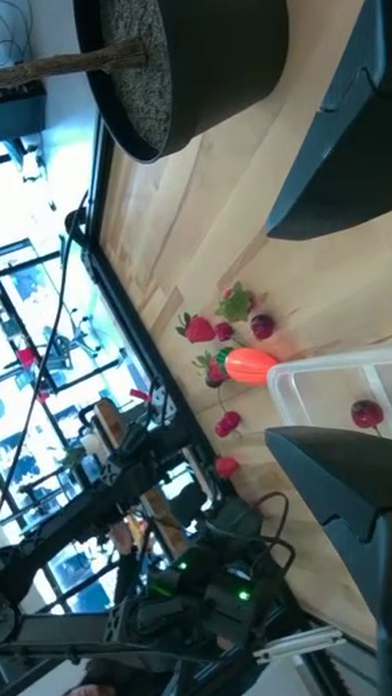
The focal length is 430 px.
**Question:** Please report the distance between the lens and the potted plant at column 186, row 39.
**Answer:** It's 22.6 centimetres away.

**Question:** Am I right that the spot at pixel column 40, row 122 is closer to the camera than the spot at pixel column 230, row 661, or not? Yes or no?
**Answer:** No.

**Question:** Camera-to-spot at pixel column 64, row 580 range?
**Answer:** It's 302.0 centimetres away.

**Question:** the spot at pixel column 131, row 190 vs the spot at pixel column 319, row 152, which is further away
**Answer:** Probably the spot at pixel column 131, row 190.

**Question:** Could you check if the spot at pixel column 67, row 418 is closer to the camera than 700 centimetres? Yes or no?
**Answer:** Yes.

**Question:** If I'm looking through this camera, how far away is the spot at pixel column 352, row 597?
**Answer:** Around 52.1 centimetres.

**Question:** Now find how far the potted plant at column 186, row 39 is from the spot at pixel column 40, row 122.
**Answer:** About 362.8 centimetres apart.

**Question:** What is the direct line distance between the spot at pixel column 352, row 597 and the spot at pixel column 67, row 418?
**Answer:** Looks like 317.4 centimetres.

